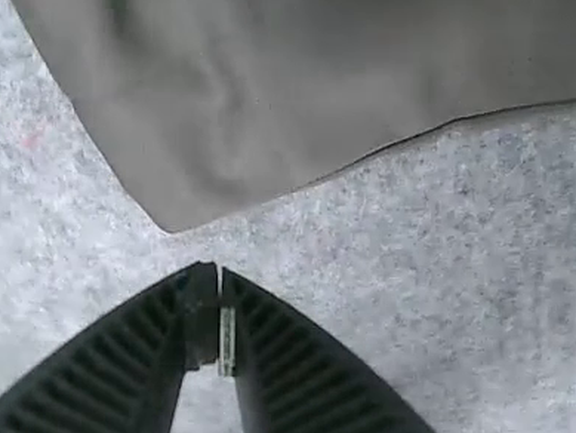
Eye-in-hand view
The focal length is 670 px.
### Can you measure the surface at [492, 8] to the surface at [76, 393] (millimetres)? Format: JSON
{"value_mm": 150}

### Check whether the distance from the camera to the surface at [58, 372] is below 200 mm. Format: JSON
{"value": true}

### In three-dimensional space, how far apart are the surface at [58, 372] and the surface at [458, 12] (millimetres)? Format: JSON
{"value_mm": 143}

### Distance of the surface at [458, 12] from the lens (millimetres)? Format: JSON
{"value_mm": 185}

### Which object lies further away from the lens, the surface at [492, 8] or the surface at [279, 278]? Format: JSON
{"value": "surface at [279, 278]"}

### More than 200 mm between the camera and the surface at [76, 393]? Format: JSON
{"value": false}

### Along the viewing direction, how far away is the surface at [255, 147] (millimetres)? Format: JSON
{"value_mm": 205}

